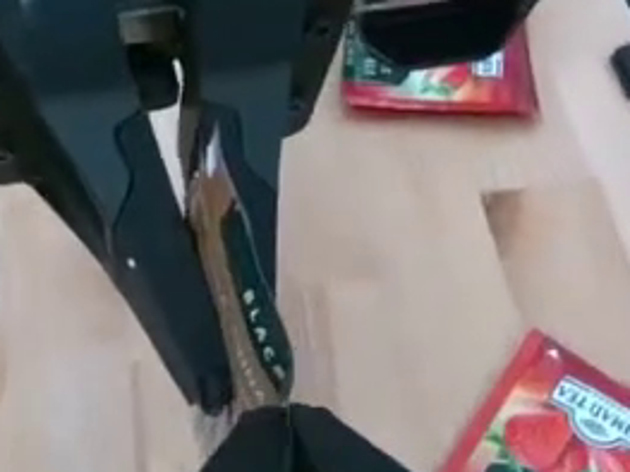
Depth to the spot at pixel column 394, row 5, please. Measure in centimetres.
16.8

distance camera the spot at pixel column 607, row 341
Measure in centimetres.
28.3

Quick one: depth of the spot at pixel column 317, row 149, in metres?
0.325

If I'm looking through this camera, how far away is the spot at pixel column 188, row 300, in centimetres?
12.1

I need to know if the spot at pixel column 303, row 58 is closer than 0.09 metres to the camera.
No.

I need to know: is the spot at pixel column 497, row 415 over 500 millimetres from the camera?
No.

